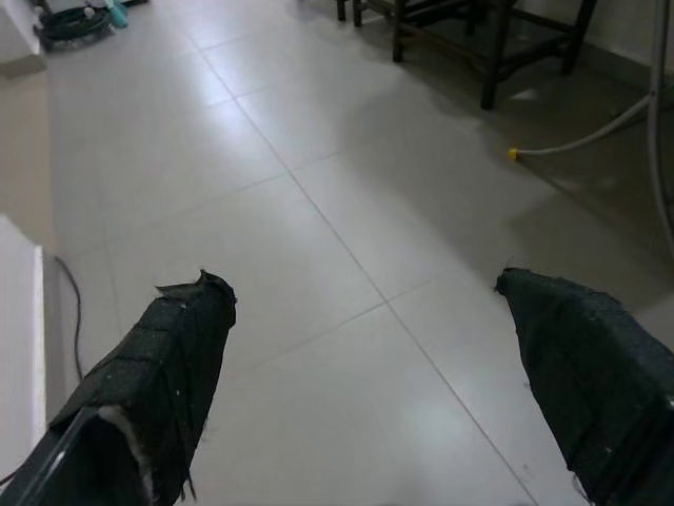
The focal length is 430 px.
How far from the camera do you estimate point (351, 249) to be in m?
1.091

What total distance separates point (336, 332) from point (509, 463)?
0.408 meters

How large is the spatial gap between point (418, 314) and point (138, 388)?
0.925 metres

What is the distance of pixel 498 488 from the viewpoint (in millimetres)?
731

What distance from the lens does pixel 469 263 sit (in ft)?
3.394

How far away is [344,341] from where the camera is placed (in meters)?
0.928

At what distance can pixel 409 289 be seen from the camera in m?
0.999

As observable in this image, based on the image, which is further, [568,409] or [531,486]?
[531,486]

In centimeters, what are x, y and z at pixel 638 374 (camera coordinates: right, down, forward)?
(4.4, 1.8, 6.3)

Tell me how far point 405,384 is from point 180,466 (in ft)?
2.730

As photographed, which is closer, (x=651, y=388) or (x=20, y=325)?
(x=651, y=388)

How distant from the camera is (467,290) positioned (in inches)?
38.74

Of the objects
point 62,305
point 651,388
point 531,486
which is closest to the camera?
point 651,388

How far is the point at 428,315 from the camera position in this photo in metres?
0.952

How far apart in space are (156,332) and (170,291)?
17 mm

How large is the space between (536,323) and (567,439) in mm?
22

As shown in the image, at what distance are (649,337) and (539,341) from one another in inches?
0.79

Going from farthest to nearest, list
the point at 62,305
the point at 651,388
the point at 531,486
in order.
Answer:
1. the point at 62,305
2. the point at 531,486
3. the point at 651,388

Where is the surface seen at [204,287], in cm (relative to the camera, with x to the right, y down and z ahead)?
(-2.8, 0.7, 8.8)

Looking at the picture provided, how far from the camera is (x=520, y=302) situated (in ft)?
0.316

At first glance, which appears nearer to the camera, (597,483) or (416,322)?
(597,483)

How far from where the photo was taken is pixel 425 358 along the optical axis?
890 millimetres

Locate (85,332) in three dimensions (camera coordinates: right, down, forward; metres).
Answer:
(-0.587, 0.185, 0.990)
